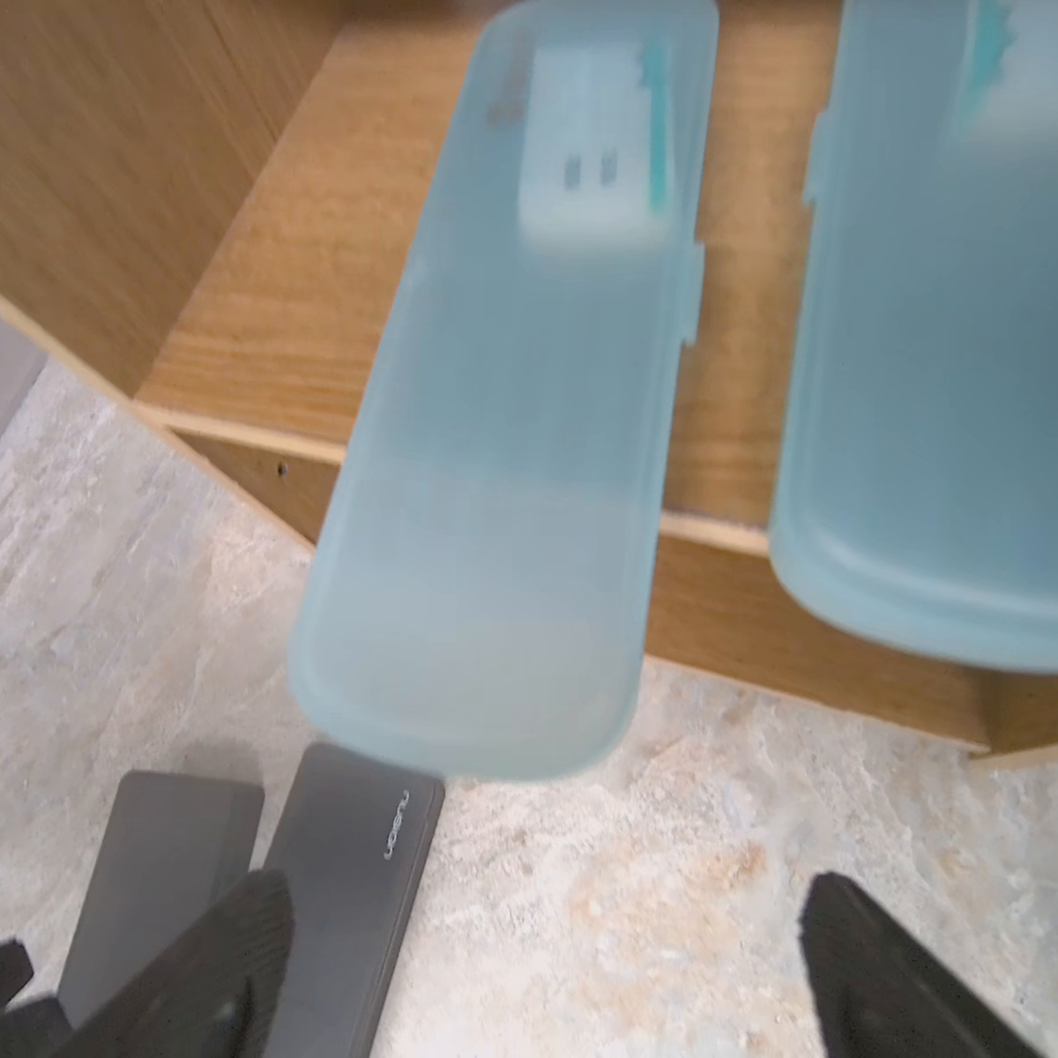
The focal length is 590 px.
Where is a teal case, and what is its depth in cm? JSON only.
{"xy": [477, 597], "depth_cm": 12.5}
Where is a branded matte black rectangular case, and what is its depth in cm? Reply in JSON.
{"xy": [360, 813], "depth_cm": 28.5}
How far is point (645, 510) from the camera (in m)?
0.126
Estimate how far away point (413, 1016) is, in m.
0.274
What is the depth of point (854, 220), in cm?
13.7
